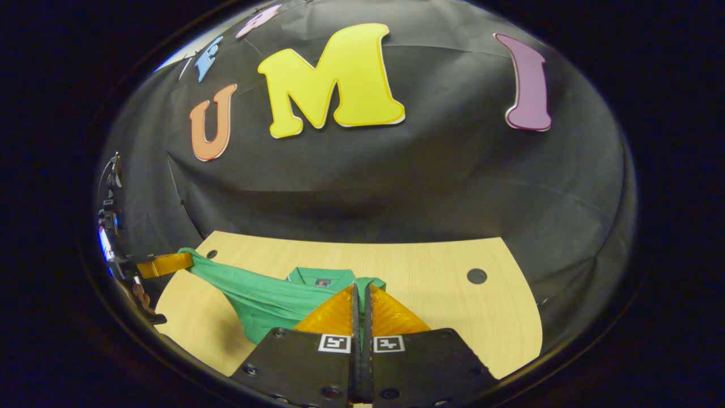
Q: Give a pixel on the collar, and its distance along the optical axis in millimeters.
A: <320, 277>, 400 mm
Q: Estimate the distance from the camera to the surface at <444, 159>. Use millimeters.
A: I'd say 346 mm.
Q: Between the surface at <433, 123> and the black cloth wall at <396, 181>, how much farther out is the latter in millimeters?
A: 102 mm behind.
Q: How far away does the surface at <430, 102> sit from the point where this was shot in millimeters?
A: It's about 275 mm away.
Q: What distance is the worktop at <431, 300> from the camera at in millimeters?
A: 317 mm.
